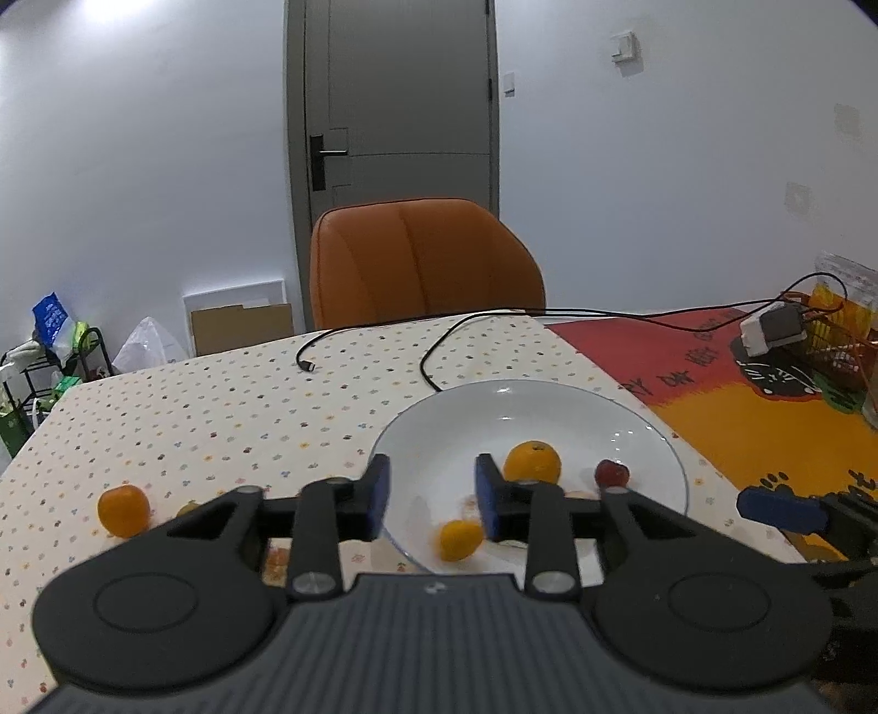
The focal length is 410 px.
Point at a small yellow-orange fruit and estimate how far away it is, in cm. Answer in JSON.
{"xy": [460, 540], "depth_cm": 20.3}
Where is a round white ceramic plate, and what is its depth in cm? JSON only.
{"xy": [648, 440], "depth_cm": 26.7}
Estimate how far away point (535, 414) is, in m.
0.324
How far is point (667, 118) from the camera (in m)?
0.743
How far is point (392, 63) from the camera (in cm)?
133.8
